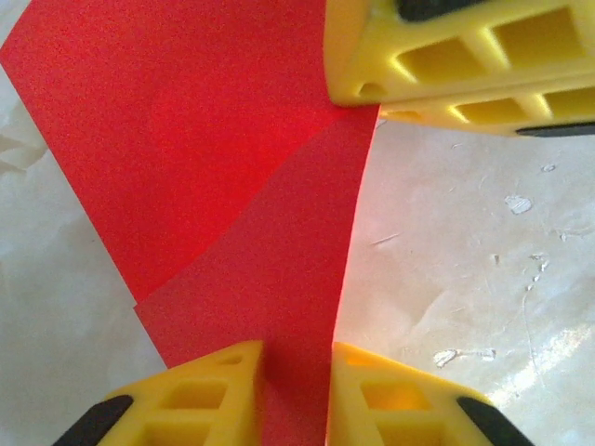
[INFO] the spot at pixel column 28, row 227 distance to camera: 13.2 cm.
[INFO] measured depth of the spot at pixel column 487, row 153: 12.4 cm.
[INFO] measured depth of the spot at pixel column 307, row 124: 12.3 cm.
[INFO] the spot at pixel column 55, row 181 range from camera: 13.5 cm.
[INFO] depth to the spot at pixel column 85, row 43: 13.9 cm.
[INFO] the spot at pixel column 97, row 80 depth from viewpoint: 13.7 cm.
